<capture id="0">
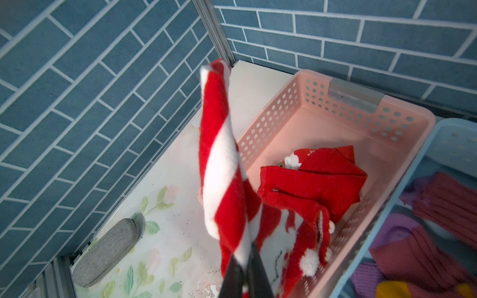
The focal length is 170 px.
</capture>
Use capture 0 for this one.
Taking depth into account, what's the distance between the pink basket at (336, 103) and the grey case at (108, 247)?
0.541m
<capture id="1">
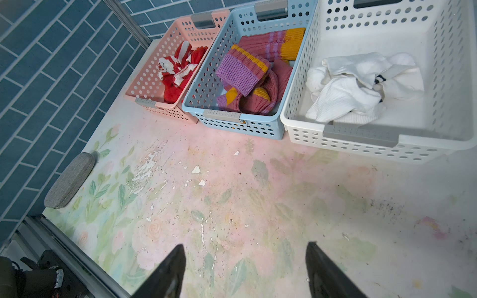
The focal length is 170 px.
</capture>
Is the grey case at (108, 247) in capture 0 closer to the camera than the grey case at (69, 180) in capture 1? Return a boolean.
True
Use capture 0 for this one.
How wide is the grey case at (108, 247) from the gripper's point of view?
0.062m
